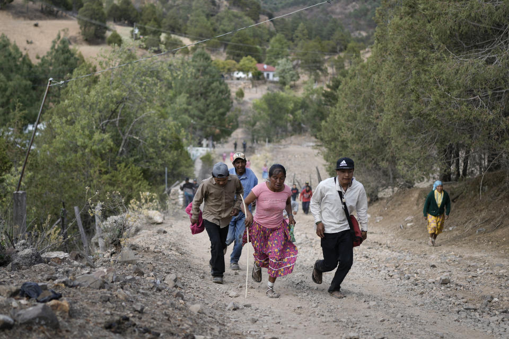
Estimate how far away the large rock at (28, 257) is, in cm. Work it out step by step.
Endpoints: (10, 263), (40, 255)
Physical span: about 37.9 cm
Span in the image = sqrt((40 - 10)^2 + (263 - 255)^2) = 31 px
Focal length: about 520 px
Distance from the camera = focal length * physical span / span in the image = 520 * 37.9 / 31 = 635.7 cm
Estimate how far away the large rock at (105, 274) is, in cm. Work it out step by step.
Endpoints: (93, 271), (114, 281)
Physical span: about 24.0 cm
Span in the image = sqrt((114 - 93)^2 + (281 - 271)^2) = 23 px
Distance from the camera = focal length * physical span / span in the image = 520 * 24.0 / 23 = 542.6 cm
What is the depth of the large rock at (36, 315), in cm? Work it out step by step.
Endpoints: (14, 315), (58, 321)
Physical span: about 32.0 cm
Span in the image = sqrt((58 - 14)^2 + (321 - 315)^2) = 44 px
Distance from the camera = focal length * physical span / span in the image = 520 * 32.0 / 44 = 378.2 cm
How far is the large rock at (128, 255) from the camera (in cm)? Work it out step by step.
Endpoints: (118, 258), (135, 258)
Physical span: about 24.8 cm
Span in the image = 135 - 118 = 17 px
Distance from the camera = focal length * physical span / span in the image = 520 * 24.8 / 17 = 758.6 cm
